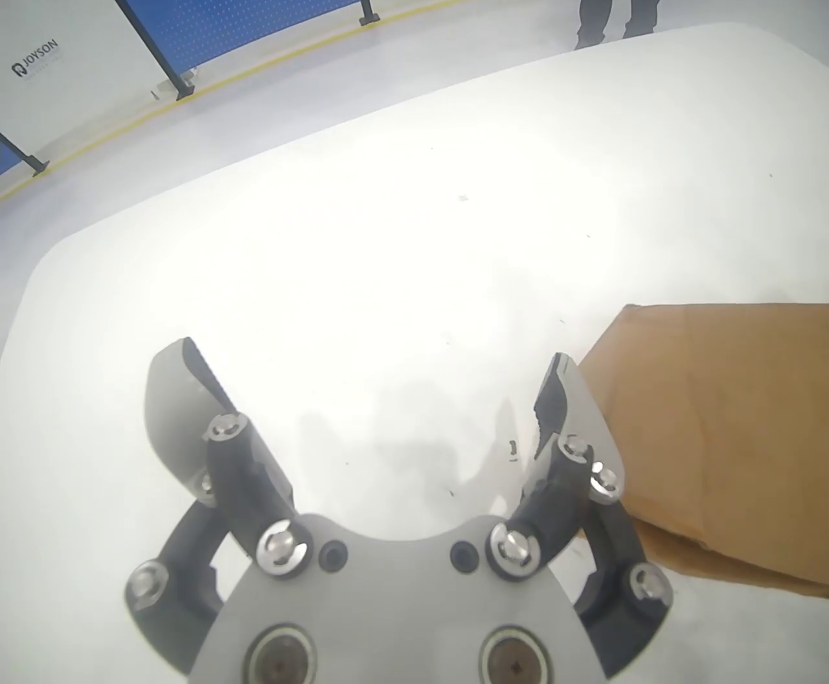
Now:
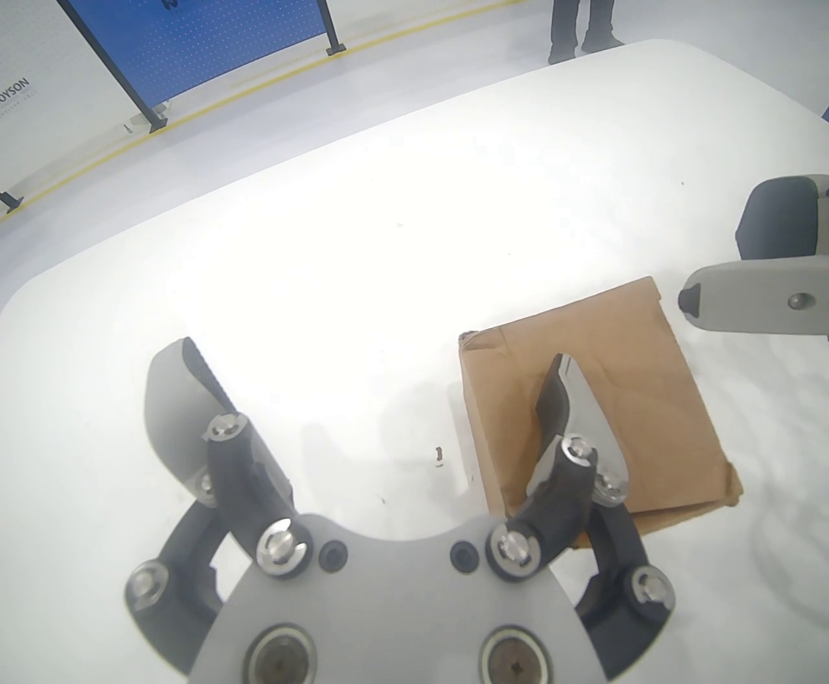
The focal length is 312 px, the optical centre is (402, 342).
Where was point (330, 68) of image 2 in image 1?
[363, 39]
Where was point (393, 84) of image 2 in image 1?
[428, 58]
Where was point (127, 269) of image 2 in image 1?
[167, 235]
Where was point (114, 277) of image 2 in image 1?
[152, 243]
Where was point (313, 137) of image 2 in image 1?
[343, 110]
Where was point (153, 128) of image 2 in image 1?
[180, 95]
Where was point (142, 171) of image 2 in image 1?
[168, 139]
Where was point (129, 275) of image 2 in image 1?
[168, 242]
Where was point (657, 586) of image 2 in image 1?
on the gripper
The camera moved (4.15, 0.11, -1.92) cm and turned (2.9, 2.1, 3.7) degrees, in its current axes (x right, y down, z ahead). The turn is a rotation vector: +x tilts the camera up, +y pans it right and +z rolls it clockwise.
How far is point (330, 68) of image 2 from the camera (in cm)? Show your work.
In image 1: (363, 39)
Lens distortion: too large to triangulate
Estimated depth ~ 221.2 cm
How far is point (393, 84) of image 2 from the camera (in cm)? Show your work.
In image 1: (428, 58)
Lens distortion: too large to triangulate
Estimated depth ~ 190.4 cm
